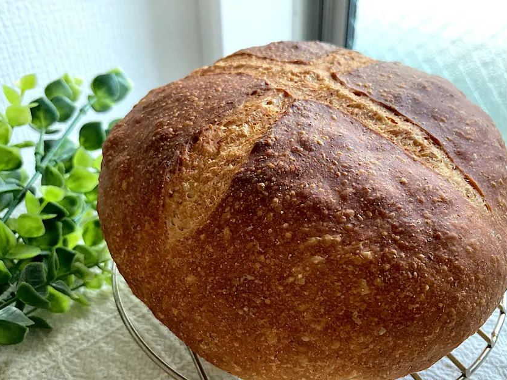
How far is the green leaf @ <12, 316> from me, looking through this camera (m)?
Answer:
Its depth is about 0.41 meters.
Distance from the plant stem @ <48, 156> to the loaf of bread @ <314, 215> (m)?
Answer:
roughly 0.18 meters
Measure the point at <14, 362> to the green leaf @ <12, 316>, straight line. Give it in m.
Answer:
About 0.03 meters.
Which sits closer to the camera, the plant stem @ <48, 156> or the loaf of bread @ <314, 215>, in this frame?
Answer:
Closer: the loaf of bread
